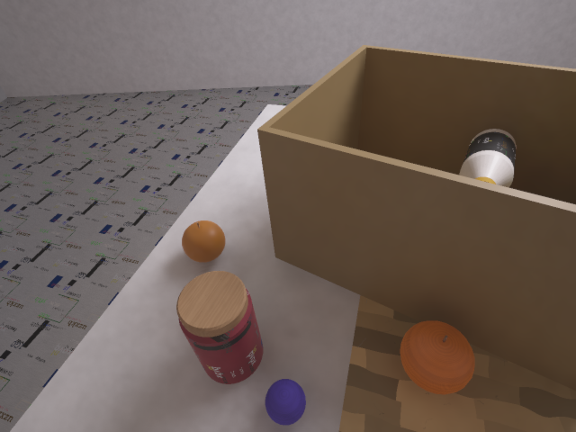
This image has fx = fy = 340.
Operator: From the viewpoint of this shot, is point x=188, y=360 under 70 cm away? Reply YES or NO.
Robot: YES
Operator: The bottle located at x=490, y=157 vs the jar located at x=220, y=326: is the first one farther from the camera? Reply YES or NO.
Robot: YES
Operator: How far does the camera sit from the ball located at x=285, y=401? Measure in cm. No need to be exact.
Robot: About 34 cm from the camera.
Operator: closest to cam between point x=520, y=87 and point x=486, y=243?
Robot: Should be point x=486, y=243.
